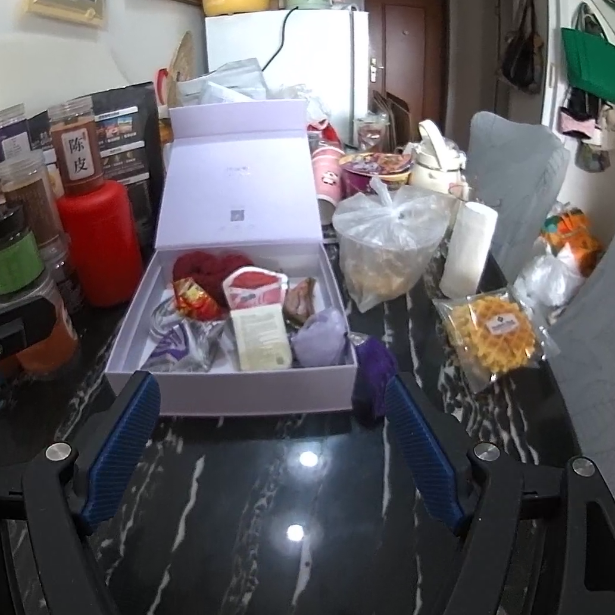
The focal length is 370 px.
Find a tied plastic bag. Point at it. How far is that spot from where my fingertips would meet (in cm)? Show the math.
Where the fingertips would meet: at (275, 377), depth ≈ 12.9 cm
Tied plastic bag: at (391, 233), depth ≈ 41.0 cm
Forward = object depth - fingertip depth = 41.0 - 12.9 = 28.1 cm
Right of the fingertips ≈ 13.7 cm
Down from the fingertips ≈ -8.6 cm
Straight-line distance = sqrt(forward^2 + right^2 + down^2) = sqrt(28.1^2 + 13.7^2 + (-8.6)^2) = 32.4 cm
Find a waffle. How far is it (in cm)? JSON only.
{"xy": [493, 327], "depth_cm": 32.5}
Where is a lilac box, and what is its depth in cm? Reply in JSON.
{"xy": [239, 185], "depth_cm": 51.8}
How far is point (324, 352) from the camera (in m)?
0.326
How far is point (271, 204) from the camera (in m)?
0.500
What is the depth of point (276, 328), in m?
0.360
